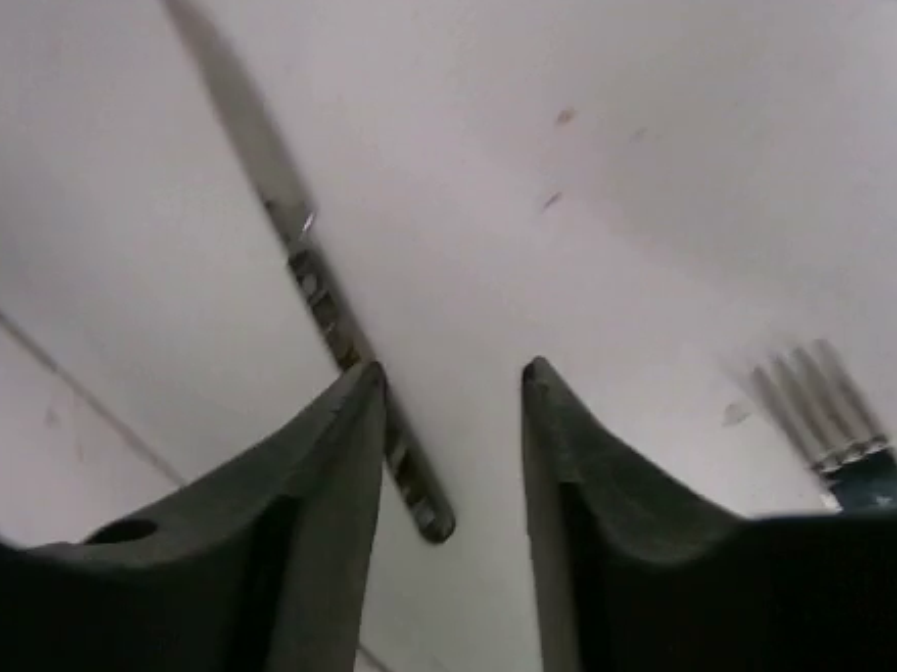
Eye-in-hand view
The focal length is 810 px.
What is the forward (approach-axis) distance from the jaw tips to the fork? Roughly 0.045 m
What is the forward (approach-axis) distance from the jaw tips to the knife? Roughly 0.158 m
In this wrist-cam shot, is the knife on the left or the right side of the fingers? Left
distance left right from fingers to the fork? 0.102 m right
